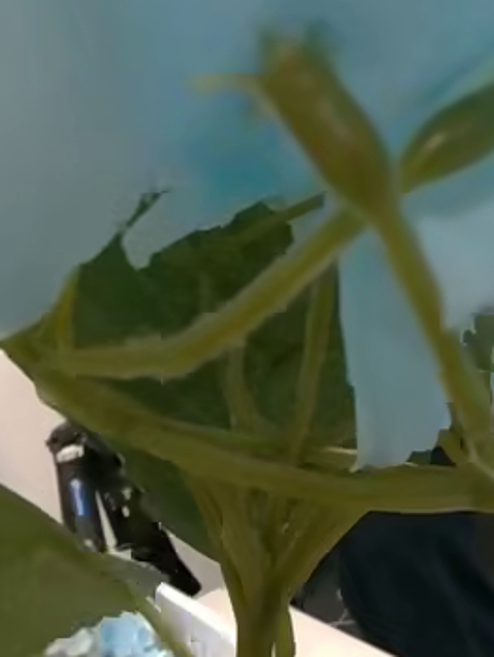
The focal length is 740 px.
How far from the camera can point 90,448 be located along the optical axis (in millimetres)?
1093

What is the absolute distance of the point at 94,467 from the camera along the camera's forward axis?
1088 millimetres

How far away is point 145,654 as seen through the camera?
27.39 inches

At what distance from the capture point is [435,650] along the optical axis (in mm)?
939

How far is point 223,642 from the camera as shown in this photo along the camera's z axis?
679 mm
